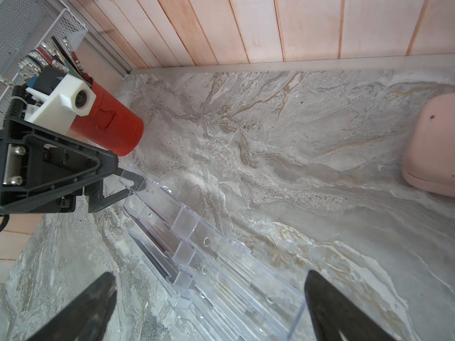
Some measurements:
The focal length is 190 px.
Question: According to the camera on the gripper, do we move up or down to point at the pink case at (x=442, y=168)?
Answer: up

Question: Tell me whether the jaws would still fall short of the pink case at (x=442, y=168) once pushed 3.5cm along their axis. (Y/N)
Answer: Y

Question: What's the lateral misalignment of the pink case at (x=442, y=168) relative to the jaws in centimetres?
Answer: 17.1 to the right

